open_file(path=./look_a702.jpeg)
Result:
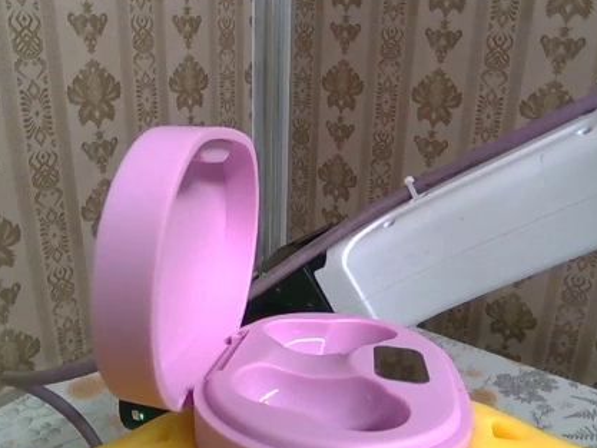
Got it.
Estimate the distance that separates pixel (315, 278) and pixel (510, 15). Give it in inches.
19.9
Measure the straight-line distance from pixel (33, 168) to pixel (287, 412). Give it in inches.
23.4
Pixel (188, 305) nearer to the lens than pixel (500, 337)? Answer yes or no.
yes
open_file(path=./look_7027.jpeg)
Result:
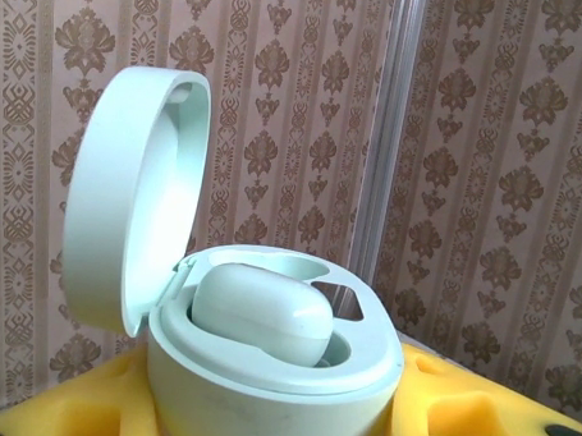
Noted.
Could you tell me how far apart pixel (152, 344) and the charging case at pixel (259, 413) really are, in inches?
0.7
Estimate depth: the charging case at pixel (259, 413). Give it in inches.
2.4
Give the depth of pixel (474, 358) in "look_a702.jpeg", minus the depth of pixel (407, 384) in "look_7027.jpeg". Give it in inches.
23.6
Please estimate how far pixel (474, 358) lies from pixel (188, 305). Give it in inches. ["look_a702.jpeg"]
25.1
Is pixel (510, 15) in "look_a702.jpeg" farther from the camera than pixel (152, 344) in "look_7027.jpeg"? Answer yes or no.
yes
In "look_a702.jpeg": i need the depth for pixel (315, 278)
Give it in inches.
10.7
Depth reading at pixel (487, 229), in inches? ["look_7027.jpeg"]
33.2
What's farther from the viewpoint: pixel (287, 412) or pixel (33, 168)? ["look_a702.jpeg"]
pixel (33, 168)
